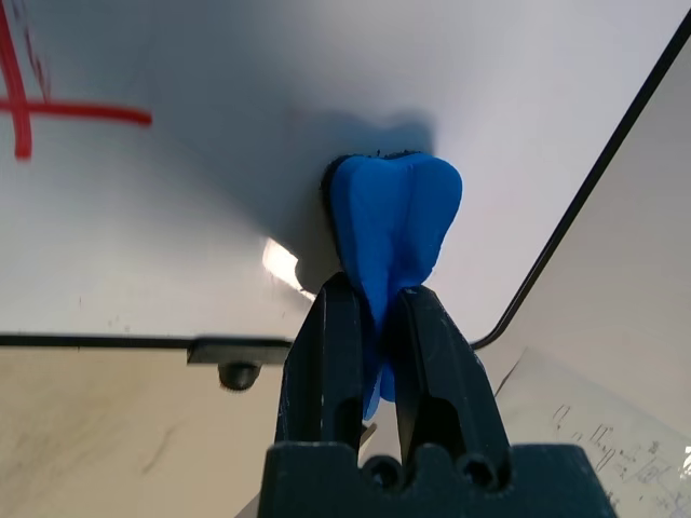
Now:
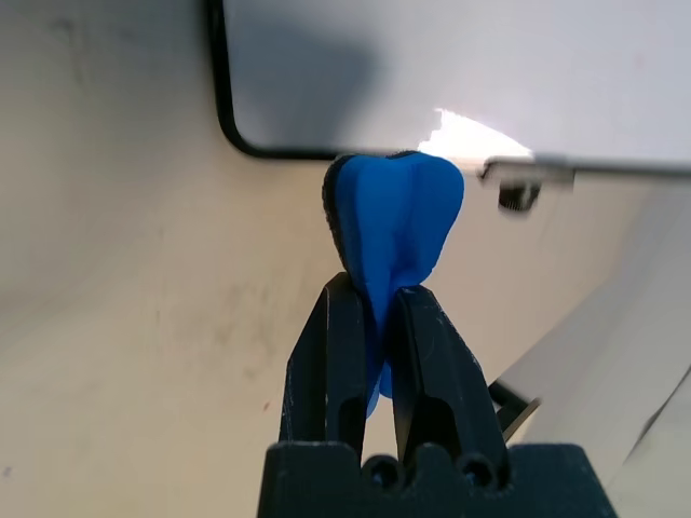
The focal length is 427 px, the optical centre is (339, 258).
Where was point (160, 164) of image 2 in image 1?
out of view
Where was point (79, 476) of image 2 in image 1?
out of view
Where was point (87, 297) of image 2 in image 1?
out of view
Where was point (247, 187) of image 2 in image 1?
out of view
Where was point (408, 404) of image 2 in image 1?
on the gripper
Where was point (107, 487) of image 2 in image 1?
out of view
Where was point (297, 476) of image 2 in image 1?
on the gripper
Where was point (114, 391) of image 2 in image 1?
out of view
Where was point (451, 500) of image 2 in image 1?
on the gripper
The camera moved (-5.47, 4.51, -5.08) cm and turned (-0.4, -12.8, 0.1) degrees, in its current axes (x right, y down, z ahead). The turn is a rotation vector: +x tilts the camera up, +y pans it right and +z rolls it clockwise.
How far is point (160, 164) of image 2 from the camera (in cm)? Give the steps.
Match in image 1: out of view, so can't triangulate
Depth ≈ 15.6 cm
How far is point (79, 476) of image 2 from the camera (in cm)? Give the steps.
Match in image 1: out of view, so can't triangulate
Depth ≈ 19.1 cm
